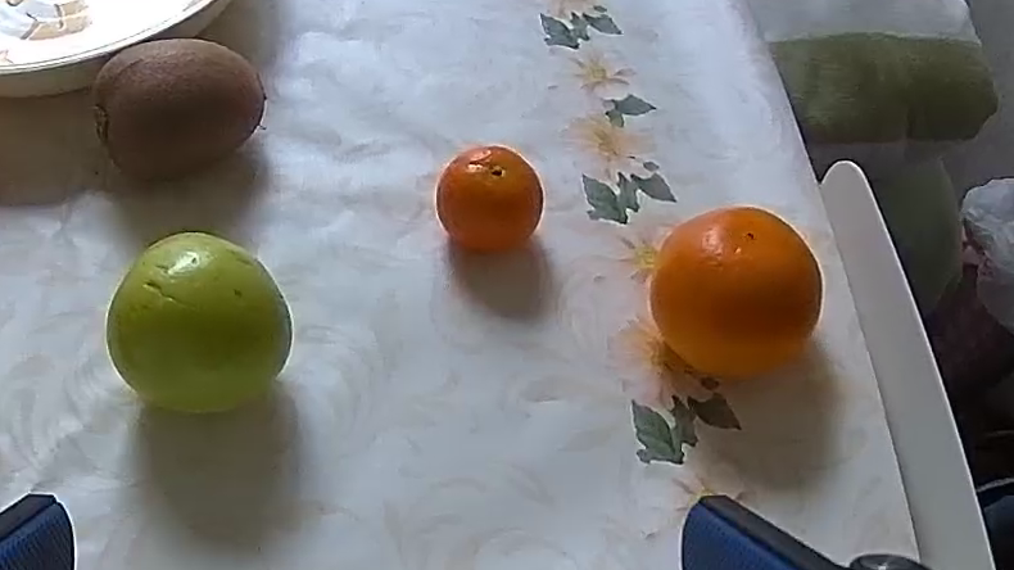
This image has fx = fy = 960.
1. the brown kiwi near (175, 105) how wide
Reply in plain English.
Best guess: 6.0 cm.
